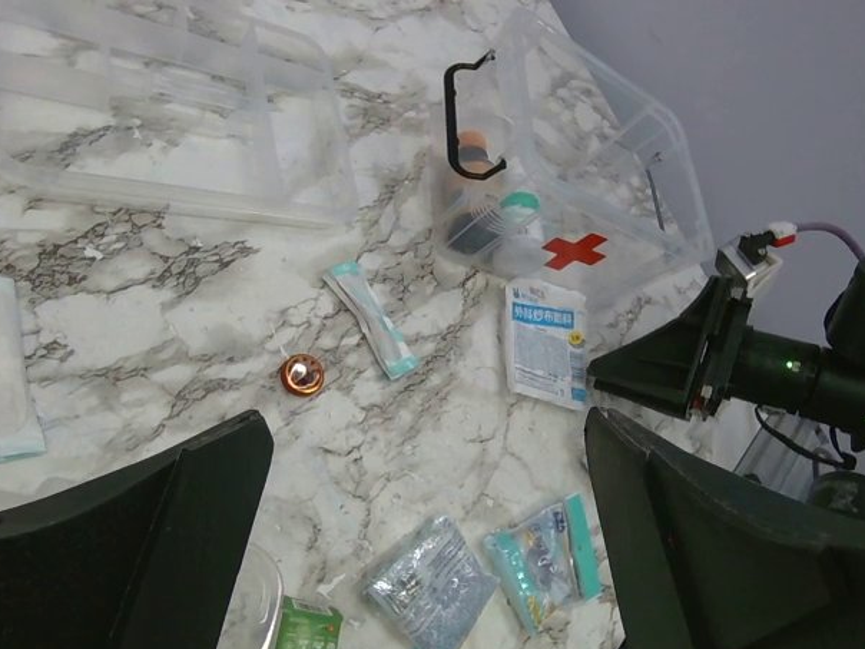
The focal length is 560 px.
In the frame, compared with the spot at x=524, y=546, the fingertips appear higher.
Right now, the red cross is 33.0 cm from the gripper tips.
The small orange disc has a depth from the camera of 34.0 cm.
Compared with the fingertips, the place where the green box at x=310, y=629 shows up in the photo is lower.
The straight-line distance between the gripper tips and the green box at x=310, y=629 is 18.8 cm.
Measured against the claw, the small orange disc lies left.
